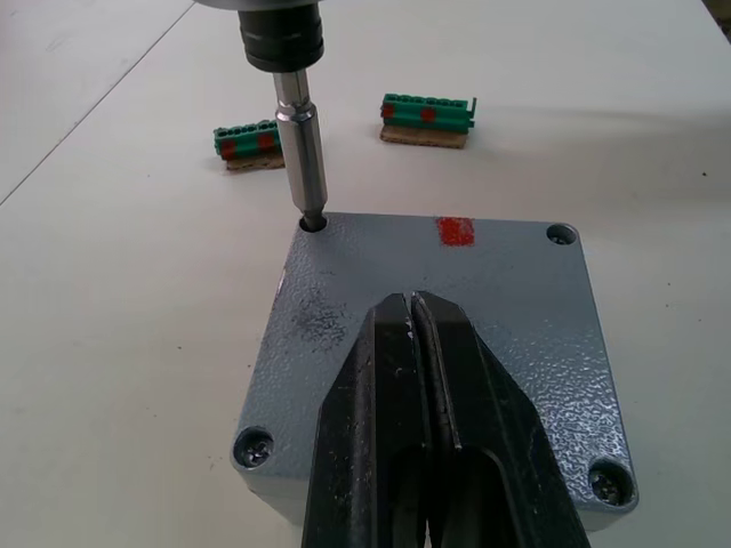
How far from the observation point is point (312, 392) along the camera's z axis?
9.4cm

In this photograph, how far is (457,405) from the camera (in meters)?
0.062

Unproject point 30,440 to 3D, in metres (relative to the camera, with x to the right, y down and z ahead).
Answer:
(-0.113, 0.057, 0.151)

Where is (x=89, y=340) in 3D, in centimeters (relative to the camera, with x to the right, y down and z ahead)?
(-10.7, 2.7, 17.4)

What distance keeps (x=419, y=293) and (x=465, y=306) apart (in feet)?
0.050

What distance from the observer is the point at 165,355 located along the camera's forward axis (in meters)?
0.168

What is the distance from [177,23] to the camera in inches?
13.88

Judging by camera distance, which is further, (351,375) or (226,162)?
(226,162)

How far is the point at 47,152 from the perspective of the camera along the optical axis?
253mm

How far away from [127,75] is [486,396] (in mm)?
334

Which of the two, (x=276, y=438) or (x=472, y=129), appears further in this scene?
(x=472, y=129)

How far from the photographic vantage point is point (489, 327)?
0.101m

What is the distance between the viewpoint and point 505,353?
9.6 centimetres

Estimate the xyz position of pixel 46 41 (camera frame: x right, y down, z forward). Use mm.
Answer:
(-242, -174, 340)

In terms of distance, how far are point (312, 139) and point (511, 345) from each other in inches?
2.59

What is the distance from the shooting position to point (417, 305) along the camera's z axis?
9.6cm

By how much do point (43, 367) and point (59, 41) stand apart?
293 mm

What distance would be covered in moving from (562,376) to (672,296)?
0.365 ft

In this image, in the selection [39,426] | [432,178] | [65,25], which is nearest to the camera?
[39,426]

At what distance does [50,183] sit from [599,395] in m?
0.267

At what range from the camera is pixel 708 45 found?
0.298 m

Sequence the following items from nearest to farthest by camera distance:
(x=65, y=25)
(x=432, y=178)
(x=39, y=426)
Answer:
(x=39, y=426) < (x=432, y=178) < (x=65, y=25)
